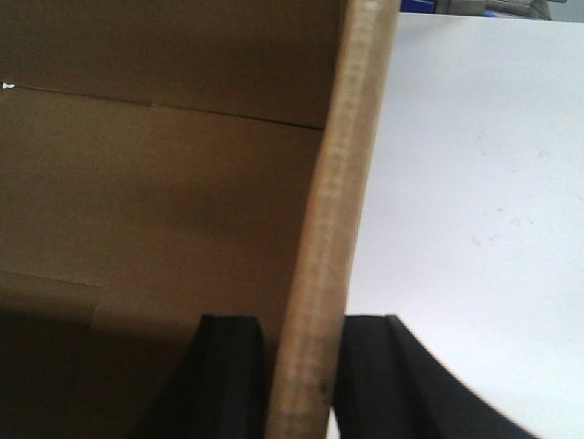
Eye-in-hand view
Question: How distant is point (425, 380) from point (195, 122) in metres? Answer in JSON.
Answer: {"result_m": 0.296}

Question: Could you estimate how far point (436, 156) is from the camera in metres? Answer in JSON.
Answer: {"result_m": 0.582}

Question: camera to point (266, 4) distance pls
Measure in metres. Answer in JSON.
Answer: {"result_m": 0.208}

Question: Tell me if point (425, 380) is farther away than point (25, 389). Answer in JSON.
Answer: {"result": false}

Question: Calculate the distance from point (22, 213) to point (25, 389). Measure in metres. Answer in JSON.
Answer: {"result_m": 0.110}

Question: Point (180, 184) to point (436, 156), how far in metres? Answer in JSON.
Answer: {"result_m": 0.340}

